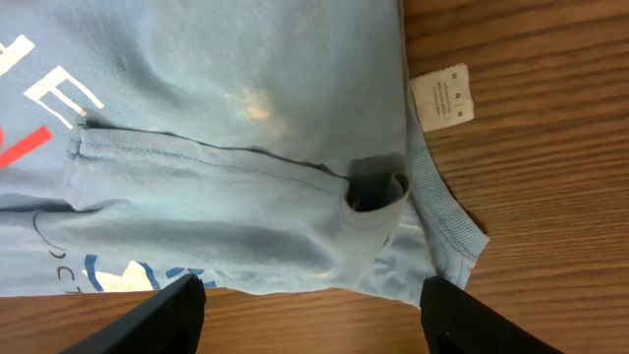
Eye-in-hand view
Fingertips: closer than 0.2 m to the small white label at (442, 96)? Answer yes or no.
yes
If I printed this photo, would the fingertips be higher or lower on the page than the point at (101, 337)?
The fingertips are higher in the photo.
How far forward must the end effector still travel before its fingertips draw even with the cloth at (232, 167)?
2.8 in from the fingertips.
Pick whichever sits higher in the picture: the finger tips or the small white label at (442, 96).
The small white label at (442, 96) is higher in the picture.
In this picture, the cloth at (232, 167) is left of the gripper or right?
I'd say left.
